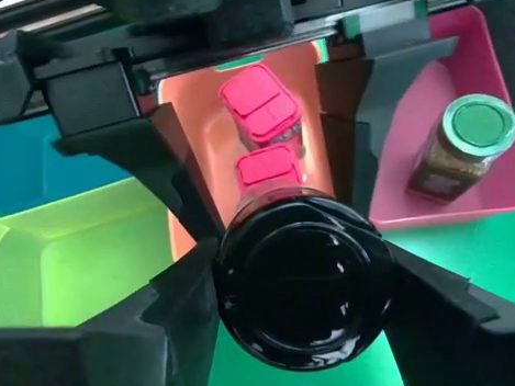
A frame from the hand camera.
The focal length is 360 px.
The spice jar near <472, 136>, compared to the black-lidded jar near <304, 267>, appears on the right side in the image.
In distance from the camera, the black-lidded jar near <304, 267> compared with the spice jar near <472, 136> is closer.
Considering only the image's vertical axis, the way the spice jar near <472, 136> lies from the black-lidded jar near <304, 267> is up.
